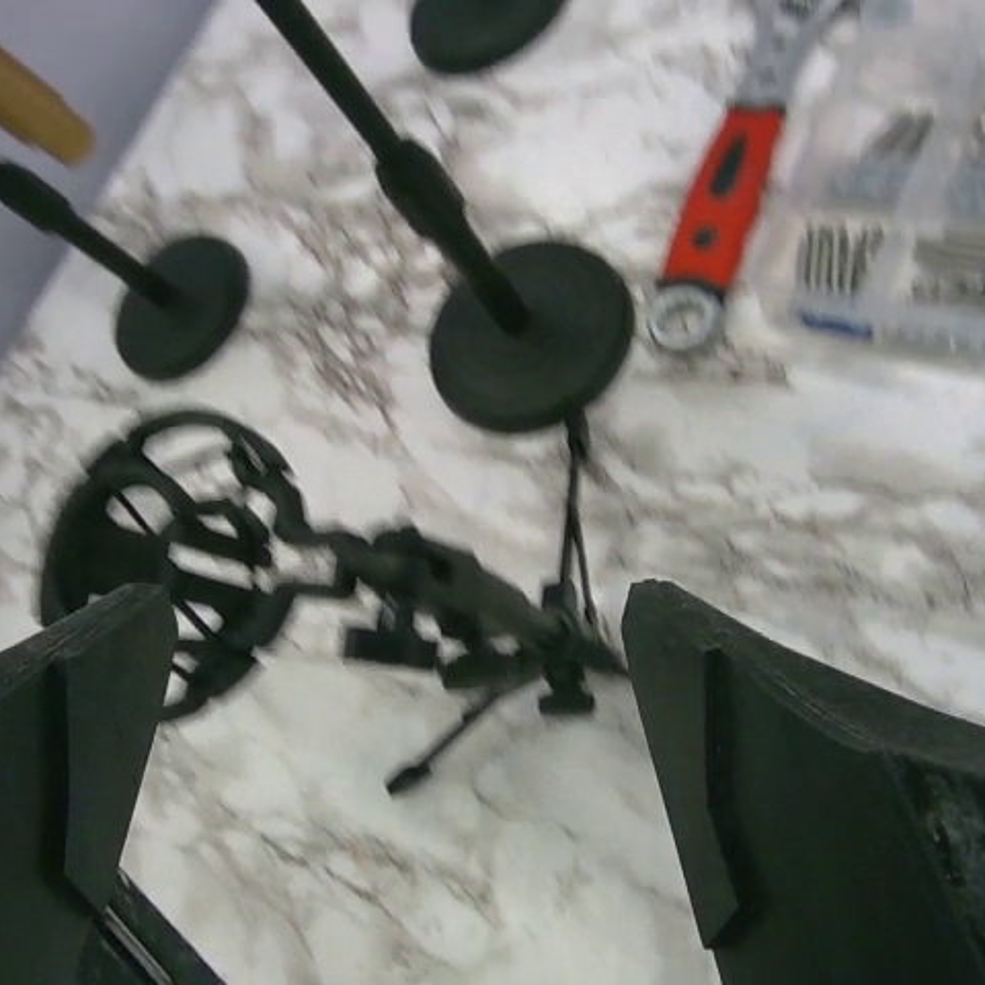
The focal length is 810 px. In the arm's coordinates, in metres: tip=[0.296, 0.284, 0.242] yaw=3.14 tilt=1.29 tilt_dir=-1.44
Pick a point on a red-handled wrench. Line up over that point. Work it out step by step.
Red-handled wrench: at (723, 204)
Where the gripper would land: (649, 725)
Gap right in the image ≈ 0.068 m
Gap up in the image ≈ 0.235 m
Image right, in the arm's axes = (cos(yaw), sin(yaw)) = (cos(3.14), sin(3.14)) = (-1.000, 0.002)
Image up, in the arm's axes = (-sin(yaw), cos(yaw)) = (-0.002, -1.000)
Move = gap right · image right + gap up · image up = 0.068 · (-1.000, 0.002) + 0.235 · (-0.002, -1.000) = (-0.068, -0.235) m
Goal = tip + move = (0.296, 0.284) + (-0.068, -0.235) = (0.228, 0.049) m
Distance to move = √((-0.068)² + (-0.235)²) = 0.245 m
Lined up to begin with (within 0.02 m)? 0.245 ≥ 0.02, so no
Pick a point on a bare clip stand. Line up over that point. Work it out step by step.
Bare clip stand: at (185, 298)
Where the gripper would land: (649, 725)
Gap right in the image ≈ -0.267 m
Gap up in the image ≈ 0.288 m
Image right, in the arm's axes = (cos(yaw), sin(yaw)) = (cos(3.14), sin(3.14)) = (-1.000, 0.002)
Image up, in the arm's axes = (-sin(yaw), cos(yaw)) = (-0.002, -1.000)
Move = gap right · image right + gap up · image up = -0.267 · (-1.000, 0.002) + 0.288 · (-0.002, -1.000) = (0.266, -0.289) m
Goal = tip + move = (0.296, 0.284) + (0.266, -0.289) = (0.562, -0.005) m
Distance to move = √(0.266² + (-0.289)²) = 0.393 m
Lined up to begin with (within 0.02 m)? 0.393 ≥ 0.02, so no
